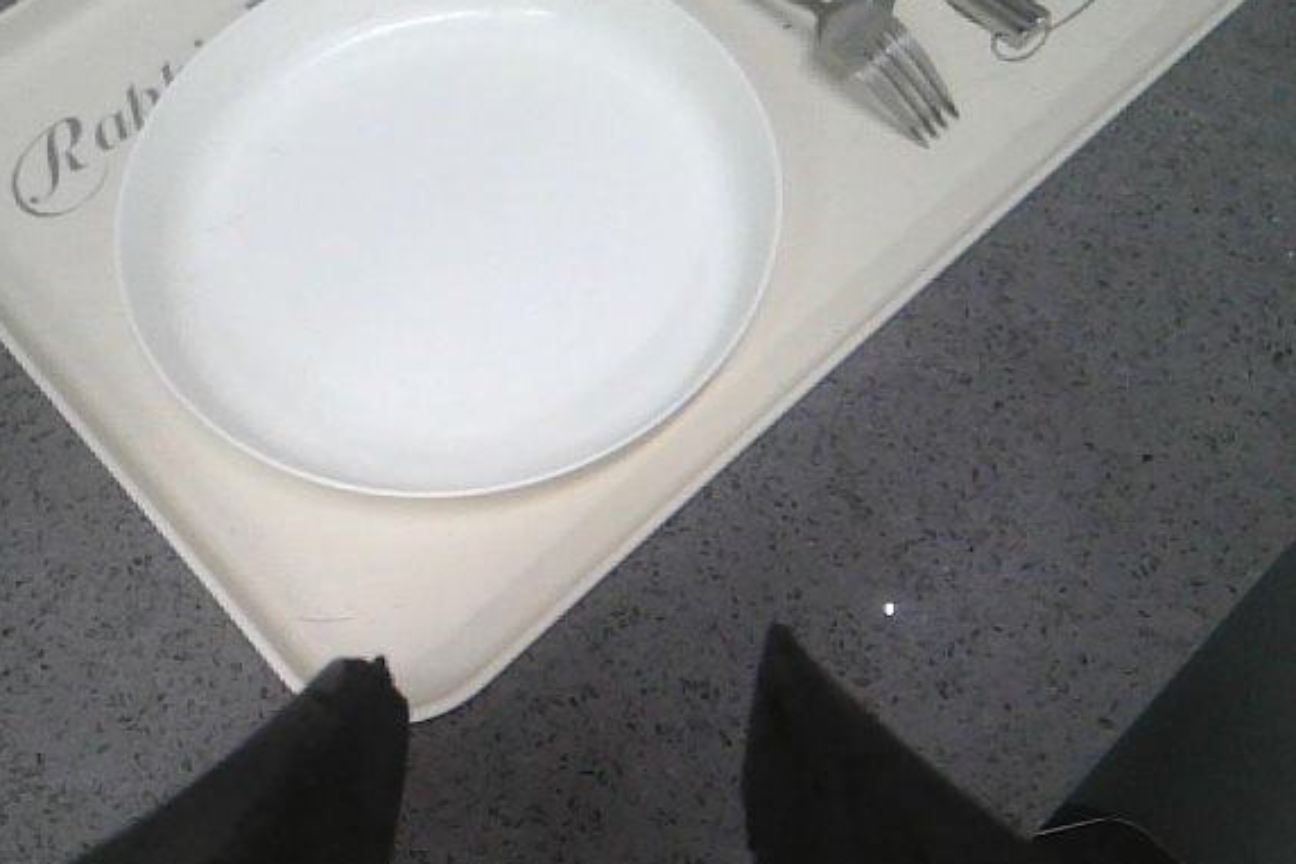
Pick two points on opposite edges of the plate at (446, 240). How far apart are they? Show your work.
Physical size ≈ 18.1 cm
Opposite edges: (116, 244), (774, 244)
Size in the image = 774 - 116 = 658 px
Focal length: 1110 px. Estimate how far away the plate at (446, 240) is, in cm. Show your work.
Distance from the camera = focal length · physical size / size in the image = 1110 · 18.1 / 658 = 30.5 cm
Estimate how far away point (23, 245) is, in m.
0.33
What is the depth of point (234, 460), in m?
0.30
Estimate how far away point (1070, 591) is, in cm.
27.9
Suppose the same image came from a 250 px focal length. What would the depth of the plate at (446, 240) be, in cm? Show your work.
Distance from the camera = focal length · physical size / size in the image = 250 · 18.1 / 658 = 6.9 cm
